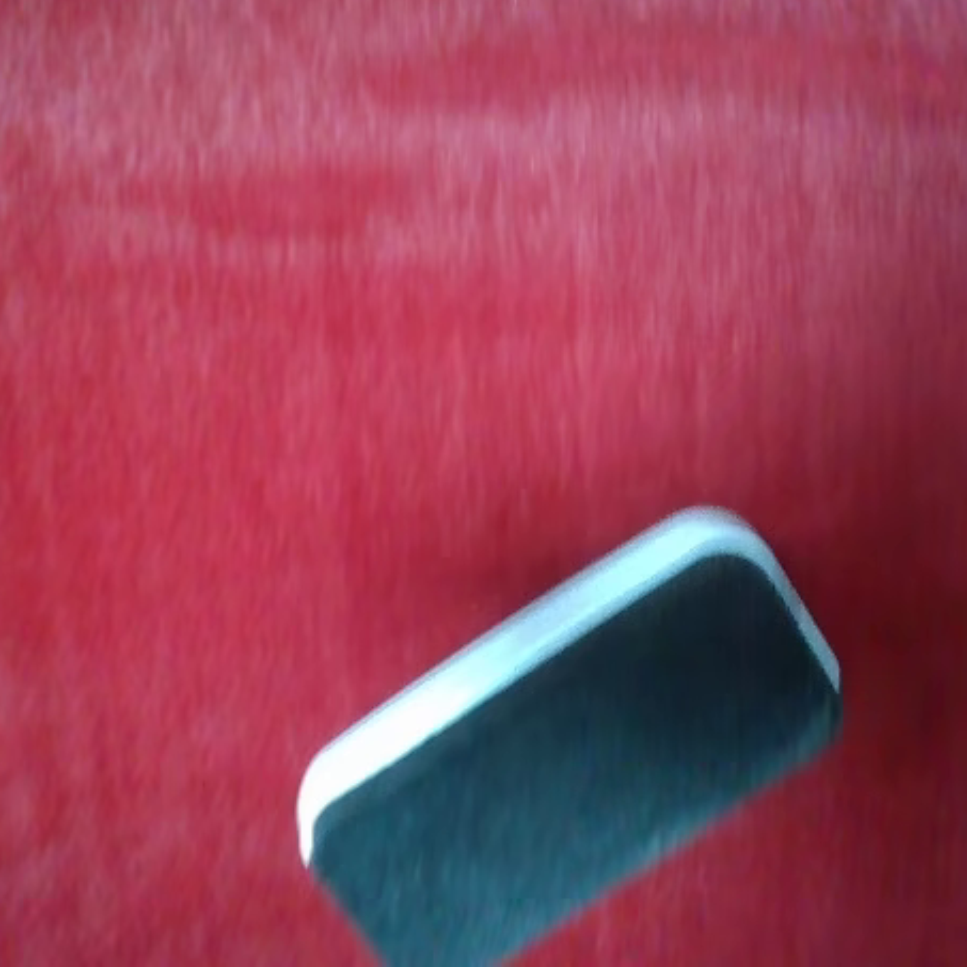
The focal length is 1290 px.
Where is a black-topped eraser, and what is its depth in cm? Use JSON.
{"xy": [583, 754], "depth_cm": 29.4}
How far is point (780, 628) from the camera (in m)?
0.291
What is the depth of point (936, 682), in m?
0.335
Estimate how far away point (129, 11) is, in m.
0.275
